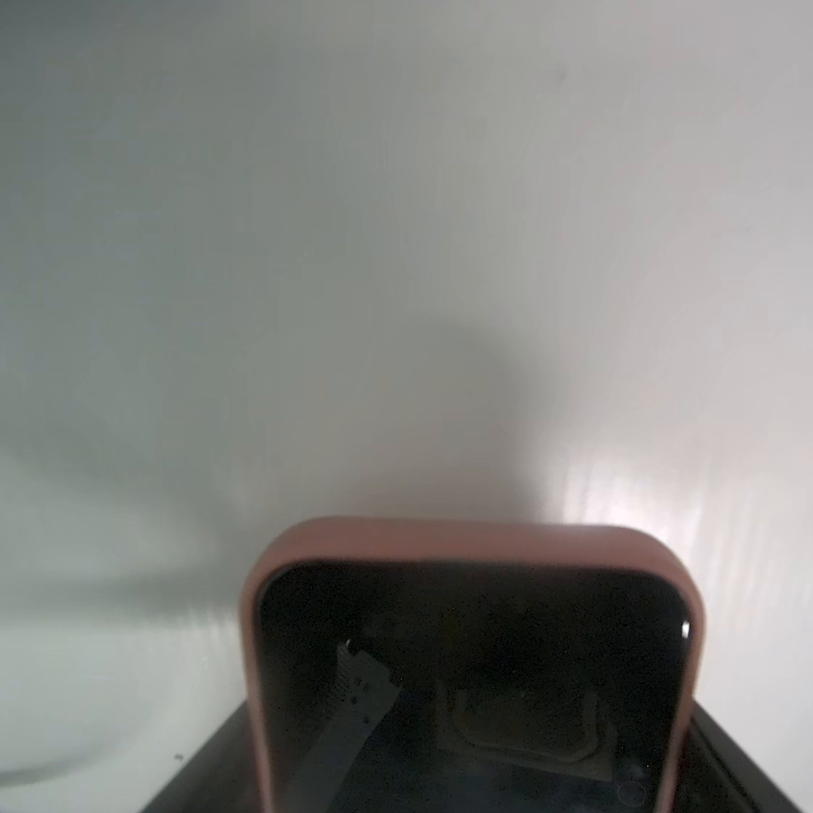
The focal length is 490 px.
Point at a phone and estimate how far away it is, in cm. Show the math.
Pixel: (472, 663)
Edge pixels: (248, 696), (690, 696)
Size in pixels = 690 - 248 = 442 px
Real size ≈ 6.9 cm
Depth = focal length × real size / size in pixels = 490 × 6.9 / 442 = 7.6 cm
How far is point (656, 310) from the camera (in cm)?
9.7
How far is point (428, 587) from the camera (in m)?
0.073
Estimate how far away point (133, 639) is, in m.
0.104
